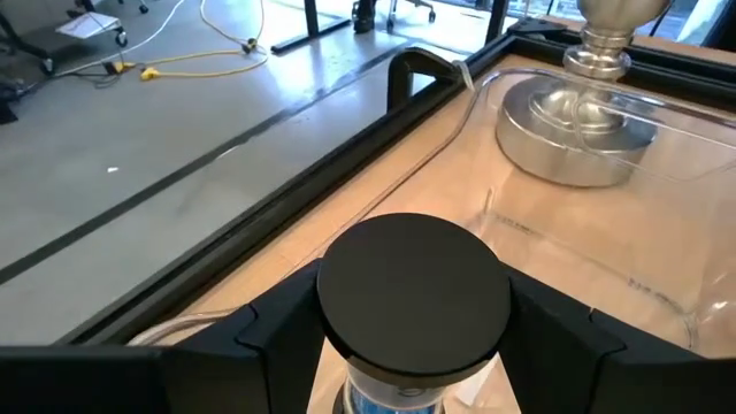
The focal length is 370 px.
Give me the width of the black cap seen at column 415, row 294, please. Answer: 4.4 cm
